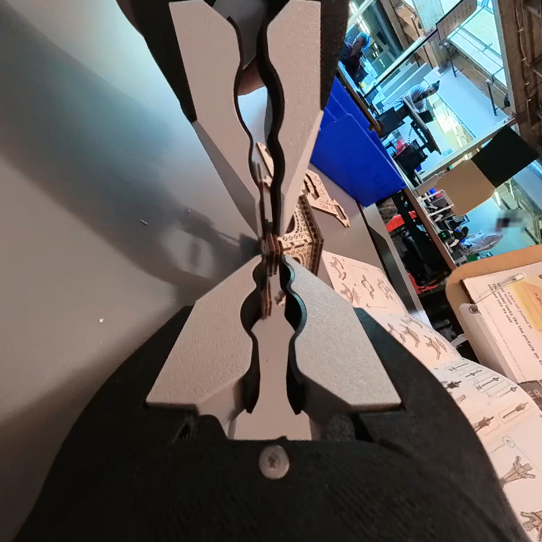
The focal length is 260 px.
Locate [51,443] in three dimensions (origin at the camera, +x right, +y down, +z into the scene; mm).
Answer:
(-81, 64, 95)

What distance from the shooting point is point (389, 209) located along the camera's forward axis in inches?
103.27

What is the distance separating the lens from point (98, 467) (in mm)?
51

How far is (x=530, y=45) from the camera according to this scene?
485.4 cm

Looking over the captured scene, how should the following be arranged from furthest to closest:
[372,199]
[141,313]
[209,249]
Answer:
[372,199] > [209,249] > [141,313]

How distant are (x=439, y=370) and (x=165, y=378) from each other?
0.349 metres

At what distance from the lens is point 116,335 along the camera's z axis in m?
0.128

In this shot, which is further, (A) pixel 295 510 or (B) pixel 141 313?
(B) pixel 141 313

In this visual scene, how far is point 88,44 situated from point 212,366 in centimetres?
28.6

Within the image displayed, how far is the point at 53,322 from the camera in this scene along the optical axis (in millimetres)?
113

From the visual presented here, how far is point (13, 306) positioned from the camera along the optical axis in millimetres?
107

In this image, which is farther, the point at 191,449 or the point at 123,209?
the point at 123,209

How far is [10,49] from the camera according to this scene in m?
0.165

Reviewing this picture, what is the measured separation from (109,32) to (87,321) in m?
0.277

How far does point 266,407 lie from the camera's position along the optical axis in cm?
16.9

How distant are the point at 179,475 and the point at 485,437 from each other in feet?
1.093

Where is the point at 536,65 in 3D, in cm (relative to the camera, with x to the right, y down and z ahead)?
(504.1, -387.7, 504.8)

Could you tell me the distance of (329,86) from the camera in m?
0.127

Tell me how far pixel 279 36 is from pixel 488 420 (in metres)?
0.365

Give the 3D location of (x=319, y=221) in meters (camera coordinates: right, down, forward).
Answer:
(0.073, -0.074, 0.398)

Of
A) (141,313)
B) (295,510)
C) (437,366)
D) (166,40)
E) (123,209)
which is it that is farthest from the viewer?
(437,366)

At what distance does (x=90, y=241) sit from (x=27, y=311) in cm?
4.6

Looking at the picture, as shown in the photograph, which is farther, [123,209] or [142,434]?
[123,209]
